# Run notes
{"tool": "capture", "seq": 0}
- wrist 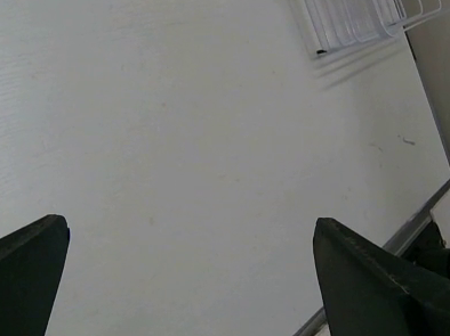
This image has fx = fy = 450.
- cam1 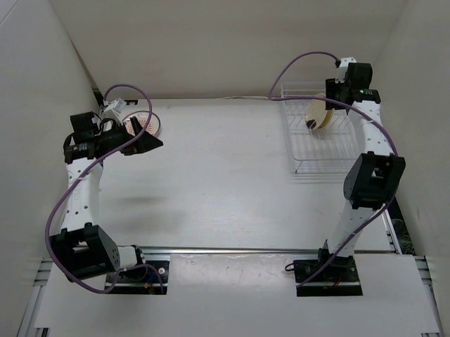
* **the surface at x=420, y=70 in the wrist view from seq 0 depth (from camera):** 91.4 cm
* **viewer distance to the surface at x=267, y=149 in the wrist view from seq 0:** 55.0 cm
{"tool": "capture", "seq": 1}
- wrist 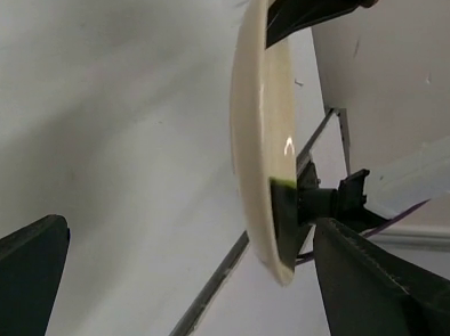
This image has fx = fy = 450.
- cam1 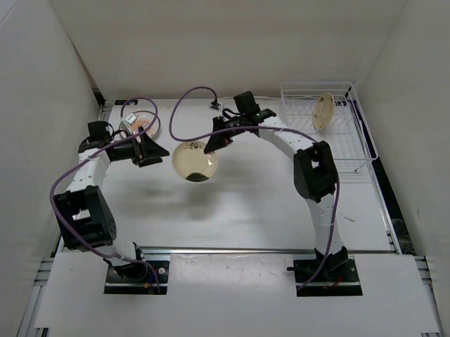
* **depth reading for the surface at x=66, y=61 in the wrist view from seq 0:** 39.9 cm
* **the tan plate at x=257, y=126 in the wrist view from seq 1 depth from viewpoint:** 18.2 cm
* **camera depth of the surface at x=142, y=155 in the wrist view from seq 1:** 41.6 cm
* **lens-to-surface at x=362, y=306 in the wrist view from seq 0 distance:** 10.3 cm
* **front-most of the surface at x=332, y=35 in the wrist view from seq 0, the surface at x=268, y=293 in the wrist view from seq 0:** the surface at x=268, y=293 in the wrist view from seq 0
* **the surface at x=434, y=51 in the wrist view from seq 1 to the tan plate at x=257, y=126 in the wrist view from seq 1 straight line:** 80.8 cm
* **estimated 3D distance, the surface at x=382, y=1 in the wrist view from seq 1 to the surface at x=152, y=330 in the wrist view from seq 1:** 74.0 cm
